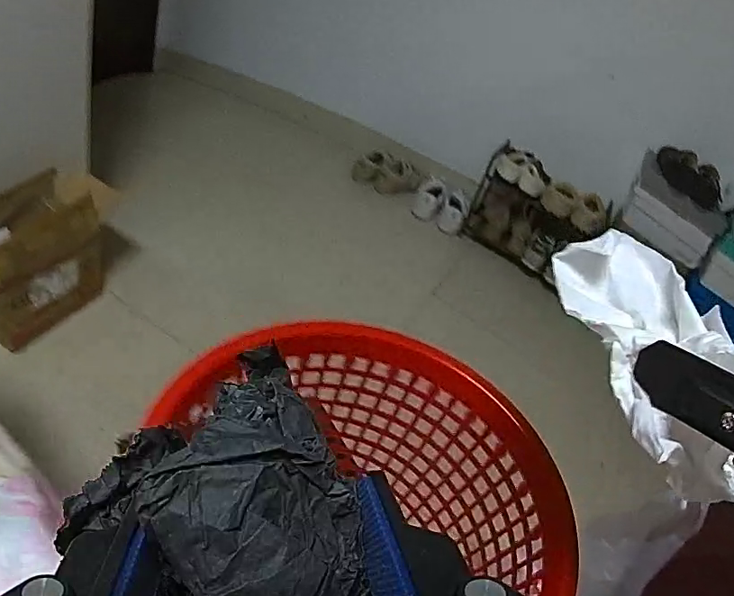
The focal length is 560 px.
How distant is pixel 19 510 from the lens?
155 mm

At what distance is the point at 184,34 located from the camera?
6.910 feet

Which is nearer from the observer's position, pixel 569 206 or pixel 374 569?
pixel 374 569

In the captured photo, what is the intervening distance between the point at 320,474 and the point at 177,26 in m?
2.454

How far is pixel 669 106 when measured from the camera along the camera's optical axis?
1.461 m

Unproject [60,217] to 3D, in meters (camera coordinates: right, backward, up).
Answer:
(-0.571, -0.933, 0.166)

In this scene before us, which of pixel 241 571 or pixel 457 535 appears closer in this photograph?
pixel 241 571

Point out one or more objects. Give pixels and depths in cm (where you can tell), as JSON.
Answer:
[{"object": "red mesh basket", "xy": [439, 422]}, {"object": "crumpled black paper wad", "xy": [250, 530], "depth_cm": 8.6}]

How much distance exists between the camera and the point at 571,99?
63.51 inches

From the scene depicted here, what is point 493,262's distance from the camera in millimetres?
1696

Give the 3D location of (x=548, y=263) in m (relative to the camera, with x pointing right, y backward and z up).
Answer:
(0.560, -1.640, 0.113)

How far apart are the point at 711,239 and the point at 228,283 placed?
4.407 feet

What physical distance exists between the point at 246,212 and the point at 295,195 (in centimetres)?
19.7

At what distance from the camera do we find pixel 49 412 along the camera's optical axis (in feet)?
2.854

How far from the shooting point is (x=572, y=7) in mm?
1454

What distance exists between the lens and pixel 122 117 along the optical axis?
1760 millimetres

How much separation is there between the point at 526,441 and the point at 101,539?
9.15 inches

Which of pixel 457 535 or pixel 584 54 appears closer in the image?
pixel 457 535
